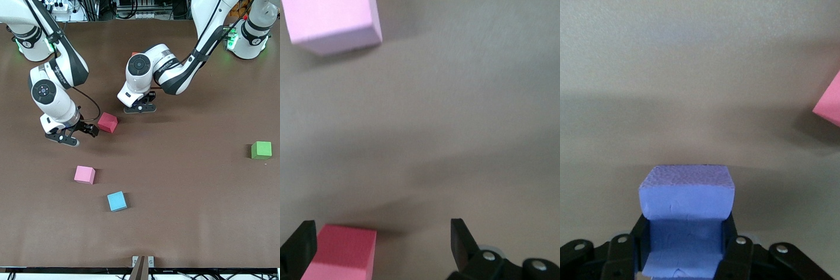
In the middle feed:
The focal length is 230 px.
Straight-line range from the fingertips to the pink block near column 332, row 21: 148 mm.
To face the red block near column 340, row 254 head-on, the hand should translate 44 mm to the left and 54 mm down.
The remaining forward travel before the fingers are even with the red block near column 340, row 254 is 43 mm.
